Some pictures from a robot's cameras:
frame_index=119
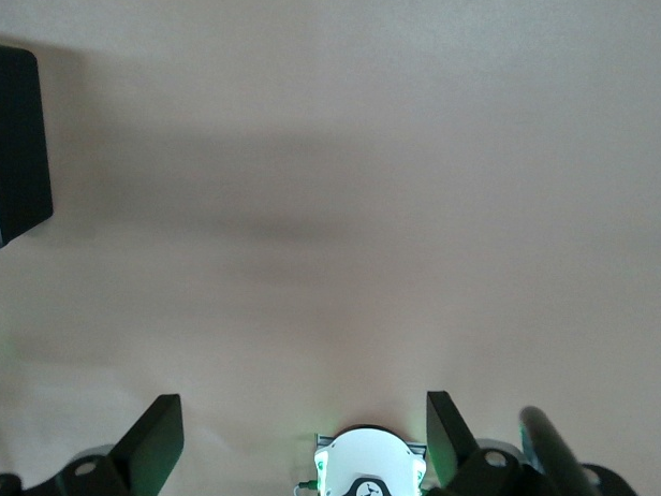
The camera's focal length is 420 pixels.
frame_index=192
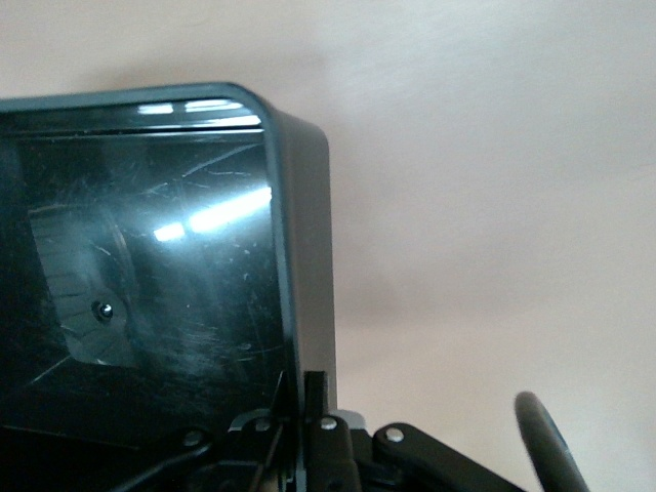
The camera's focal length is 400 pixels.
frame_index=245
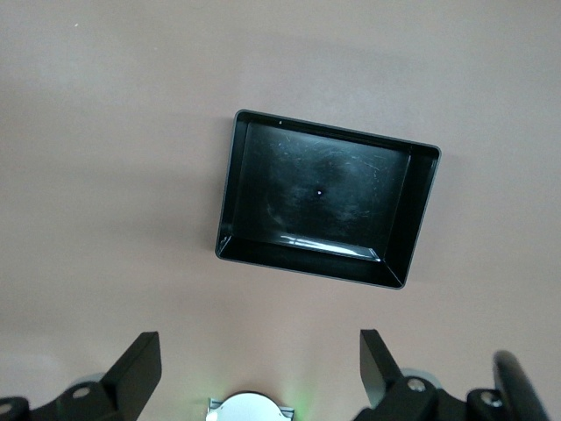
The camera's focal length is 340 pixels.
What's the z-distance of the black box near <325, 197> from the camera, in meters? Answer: 0.634 m
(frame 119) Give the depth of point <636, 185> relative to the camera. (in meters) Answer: 0.497 m
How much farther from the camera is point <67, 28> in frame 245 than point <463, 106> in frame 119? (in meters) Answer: 0.089 m
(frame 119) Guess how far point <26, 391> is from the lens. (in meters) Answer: 0.744 m
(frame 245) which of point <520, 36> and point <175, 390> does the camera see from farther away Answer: point <175, 390>
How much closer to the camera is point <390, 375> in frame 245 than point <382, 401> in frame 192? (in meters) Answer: 0.333 m
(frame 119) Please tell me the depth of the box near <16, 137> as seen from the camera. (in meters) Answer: 0.499 m
